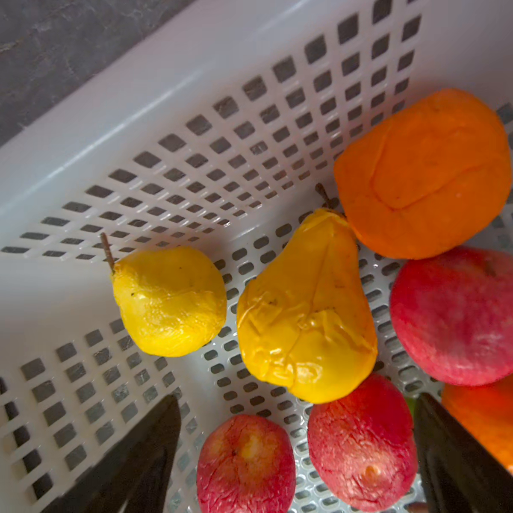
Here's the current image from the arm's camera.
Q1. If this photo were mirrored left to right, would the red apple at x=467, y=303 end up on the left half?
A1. yes

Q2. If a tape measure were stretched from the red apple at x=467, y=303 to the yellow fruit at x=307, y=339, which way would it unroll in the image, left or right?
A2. left

